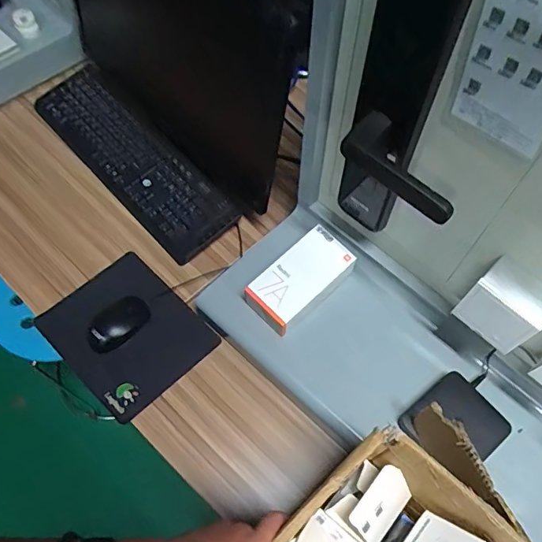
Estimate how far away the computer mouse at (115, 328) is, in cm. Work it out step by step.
Opposite edges: (90, 346), (144, 301)
Physical size ≈ 11.3 cm
Size in pixels = √((144 - 90)² + (346 - 301)²) = 70 px
Focal length ≈ 470 px
Depth = focal length × physical size / size in pixels = 470 × 11.3 / 70 = 75.9 cm
